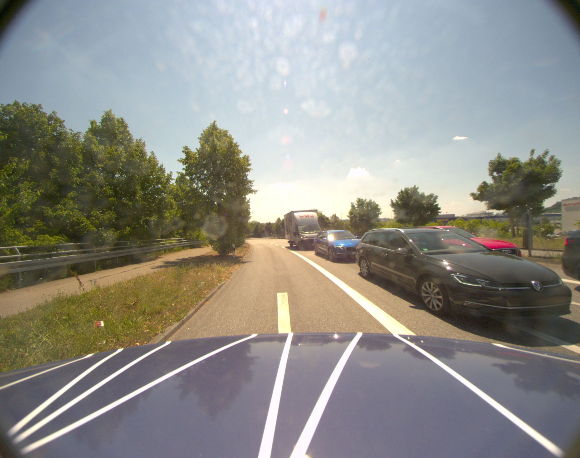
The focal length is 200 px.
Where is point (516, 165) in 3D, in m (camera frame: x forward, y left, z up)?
(18.54, -20.49, 6.02)

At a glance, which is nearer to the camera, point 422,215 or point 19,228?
point 19,228

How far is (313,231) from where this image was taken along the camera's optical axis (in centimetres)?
1715

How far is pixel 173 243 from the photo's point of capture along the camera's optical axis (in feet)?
53.9

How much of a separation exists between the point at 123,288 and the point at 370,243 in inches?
280

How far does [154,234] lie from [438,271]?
14351 millimetres

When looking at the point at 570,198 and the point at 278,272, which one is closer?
the point at 278,272

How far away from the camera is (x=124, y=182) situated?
37.1 feet

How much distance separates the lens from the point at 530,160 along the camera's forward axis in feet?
62.0

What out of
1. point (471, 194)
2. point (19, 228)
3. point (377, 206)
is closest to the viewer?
point (19, 228)

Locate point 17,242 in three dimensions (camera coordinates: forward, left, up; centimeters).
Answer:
(635, 854, -34)

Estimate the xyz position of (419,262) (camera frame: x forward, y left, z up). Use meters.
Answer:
(3.77, -2.38, -0.58)

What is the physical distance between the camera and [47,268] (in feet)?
21.9

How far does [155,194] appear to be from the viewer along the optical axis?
490 inches

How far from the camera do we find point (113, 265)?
386 inches

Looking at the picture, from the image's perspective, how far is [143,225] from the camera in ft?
41.4

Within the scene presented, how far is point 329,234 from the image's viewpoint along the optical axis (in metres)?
10.8

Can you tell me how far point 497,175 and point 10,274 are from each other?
31.8 m

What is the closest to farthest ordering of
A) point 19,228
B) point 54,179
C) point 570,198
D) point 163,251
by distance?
point 19,228, point 54,179, point 163,251, point 570,198

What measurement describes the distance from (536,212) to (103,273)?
134ft

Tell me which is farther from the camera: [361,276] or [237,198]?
[237,198]

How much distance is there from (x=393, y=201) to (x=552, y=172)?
1818cm

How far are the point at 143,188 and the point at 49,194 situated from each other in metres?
4.29
